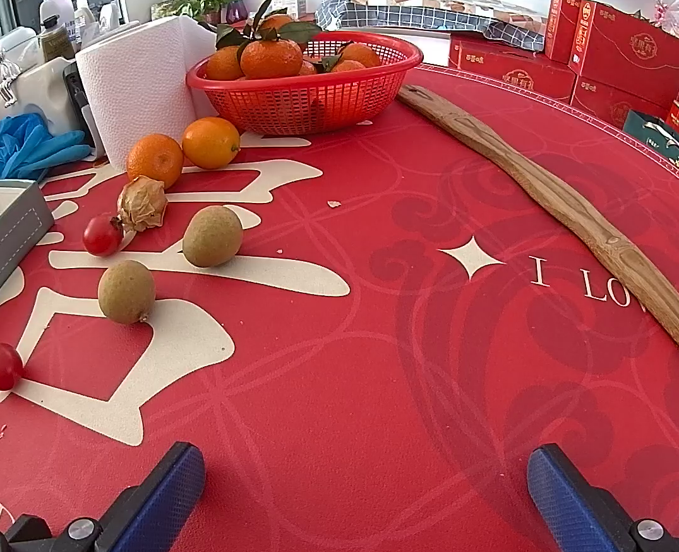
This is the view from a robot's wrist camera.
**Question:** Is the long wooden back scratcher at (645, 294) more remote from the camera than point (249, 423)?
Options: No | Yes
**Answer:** Yes

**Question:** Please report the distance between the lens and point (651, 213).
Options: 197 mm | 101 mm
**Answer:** 197 mm

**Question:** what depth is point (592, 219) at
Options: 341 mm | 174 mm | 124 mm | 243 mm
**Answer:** 174 mm

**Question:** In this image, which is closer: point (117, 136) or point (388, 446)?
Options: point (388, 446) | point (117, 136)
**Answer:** point (388, 446)

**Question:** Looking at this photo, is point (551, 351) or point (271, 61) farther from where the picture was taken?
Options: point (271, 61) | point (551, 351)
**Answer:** point (271, 61)

